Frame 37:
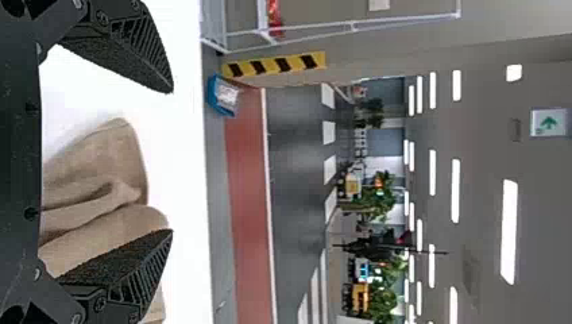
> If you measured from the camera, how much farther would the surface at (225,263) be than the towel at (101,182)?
1.94 m.
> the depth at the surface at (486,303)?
4.16 m.
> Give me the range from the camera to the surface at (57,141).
0.30 m.
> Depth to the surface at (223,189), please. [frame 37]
2.23 m.
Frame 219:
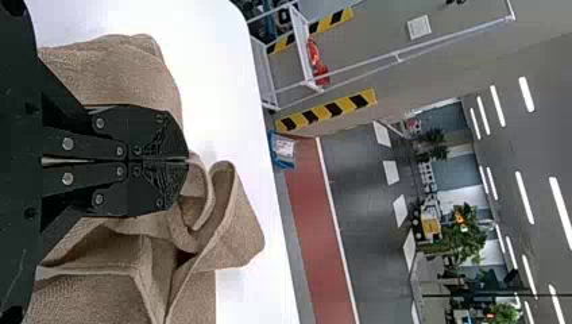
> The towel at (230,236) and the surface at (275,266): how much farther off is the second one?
0.20 m.
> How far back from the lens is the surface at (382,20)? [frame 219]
1.95 m.
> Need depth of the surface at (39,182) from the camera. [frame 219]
0.11 m.
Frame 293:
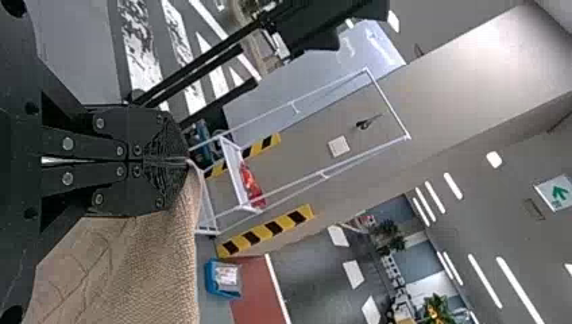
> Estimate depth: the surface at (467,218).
5.88 m.
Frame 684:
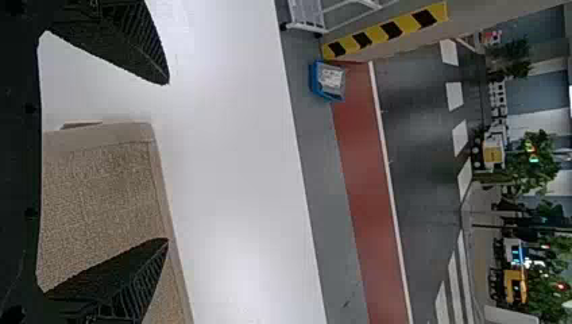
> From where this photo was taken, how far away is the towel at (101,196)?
0.22 m.
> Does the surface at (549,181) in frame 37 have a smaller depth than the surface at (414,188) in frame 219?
Yes.
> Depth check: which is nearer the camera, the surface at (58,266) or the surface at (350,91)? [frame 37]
The surface at (58,266).
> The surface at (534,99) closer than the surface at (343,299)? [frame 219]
No.
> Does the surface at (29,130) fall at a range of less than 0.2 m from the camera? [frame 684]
Yes.
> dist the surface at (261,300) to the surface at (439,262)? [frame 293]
13.01 m.
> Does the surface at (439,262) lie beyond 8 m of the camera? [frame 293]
Yes.
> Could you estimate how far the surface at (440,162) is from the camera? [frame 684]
4.73 m.
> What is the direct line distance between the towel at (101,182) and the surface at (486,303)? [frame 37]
5.32 m.
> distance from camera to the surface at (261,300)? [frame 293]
2.48 m.
